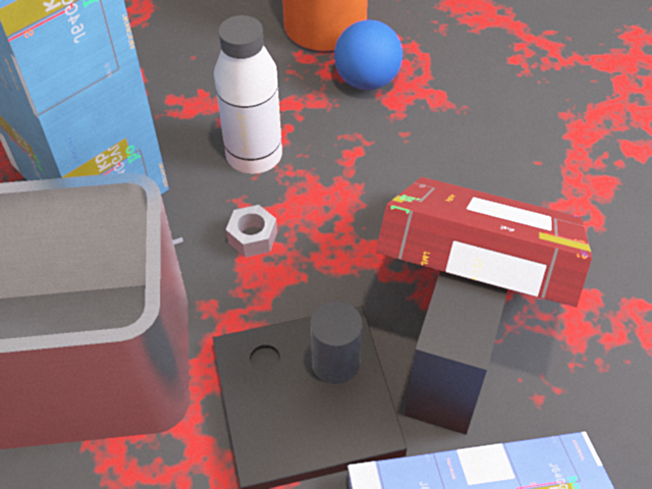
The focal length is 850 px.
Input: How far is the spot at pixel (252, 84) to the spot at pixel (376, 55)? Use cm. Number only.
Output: 13
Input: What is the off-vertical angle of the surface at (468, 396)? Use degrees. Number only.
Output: 0
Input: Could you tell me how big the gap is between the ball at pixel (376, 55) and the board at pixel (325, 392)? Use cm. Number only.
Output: 21
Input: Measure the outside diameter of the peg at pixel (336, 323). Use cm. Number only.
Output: 3
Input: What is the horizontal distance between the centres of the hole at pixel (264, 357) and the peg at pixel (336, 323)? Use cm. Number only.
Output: 5
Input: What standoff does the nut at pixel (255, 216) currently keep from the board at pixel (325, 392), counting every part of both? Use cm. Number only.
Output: 7
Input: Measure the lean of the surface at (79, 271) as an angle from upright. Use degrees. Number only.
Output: 0
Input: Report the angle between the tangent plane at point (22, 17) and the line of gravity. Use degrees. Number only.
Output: 0
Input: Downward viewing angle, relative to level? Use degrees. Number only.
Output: 54
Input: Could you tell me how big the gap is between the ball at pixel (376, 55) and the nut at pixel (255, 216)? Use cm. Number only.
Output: 14
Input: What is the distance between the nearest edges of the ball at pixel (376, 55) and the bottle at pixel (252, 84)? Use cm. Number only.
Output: 7
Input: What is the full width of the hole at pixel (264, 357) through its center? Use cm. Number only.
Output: 2
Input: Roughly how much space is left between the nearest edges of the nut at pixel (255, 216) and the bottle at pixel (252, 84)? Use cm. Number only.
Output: 5
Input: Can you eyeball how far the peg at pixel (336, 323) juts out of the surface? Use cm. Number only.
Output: 5
